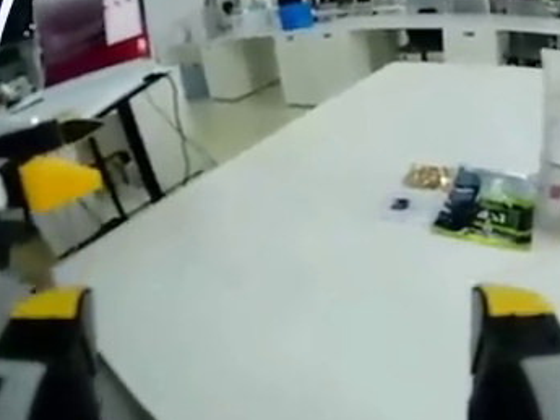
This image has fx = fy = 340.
Q: distance between the point at (142, 224) and the point at (20, 8) (millimeters)? Answer: about 5533 millimetres
How far does the point at (51, 318) lie from the point of view of this shot (millimeters)? Answer: about 81 millimetres
For this image, determine the depth of the point at (197, 49). (in millimeters) Answer: about 3851 millimetres
What distance is the point at (521, 119) from the camera at (millimeters)? Answer: about 541 millimetres
